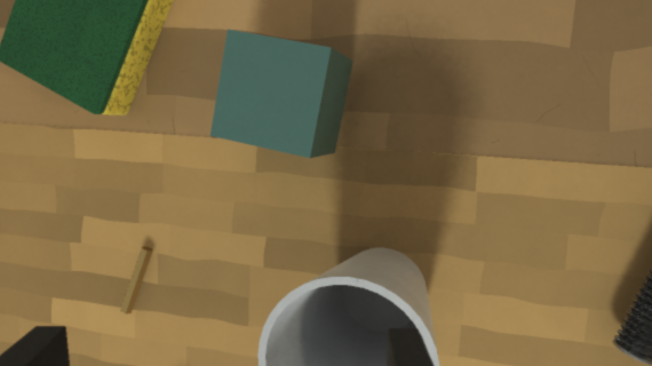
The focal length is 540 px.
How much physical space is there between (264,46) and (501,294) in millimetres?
169

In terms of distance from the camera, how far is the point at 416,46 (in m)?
0.271

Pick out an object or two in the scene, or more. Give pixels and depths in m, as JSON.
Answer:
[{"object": "sponge", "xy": [87, 33], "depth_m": 0.284}, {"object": "cup", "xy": [346, 323], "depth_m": 0.280}, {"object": "cube", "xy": [280, 94], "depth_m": 0.239}]

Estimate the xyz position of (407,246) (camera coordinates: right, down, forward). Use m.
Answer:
(0.043, 0.033, 0.281)

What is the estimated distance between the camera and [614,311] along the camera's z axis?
26.0 cm

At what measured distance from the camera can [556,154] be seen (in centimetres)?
26.0

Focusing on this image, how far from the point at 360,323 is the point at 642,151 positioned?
162 millimetres

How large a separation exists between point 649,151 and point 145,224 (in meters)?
0.269

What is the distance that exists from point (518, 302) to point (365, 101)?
129 mm

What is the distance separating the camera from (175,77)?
0.304 m

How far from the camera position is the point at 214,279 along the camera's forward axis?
31.1 centimetres

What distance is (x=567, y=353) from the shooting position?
26.7cm

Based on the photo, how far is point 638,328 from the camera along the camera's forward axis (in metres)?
0.238

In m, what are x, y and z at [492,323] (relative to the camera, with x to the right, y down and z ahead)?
(0.085, 0.072, 0.275)

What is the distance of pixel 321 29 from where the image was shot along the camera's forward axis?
0.281 m
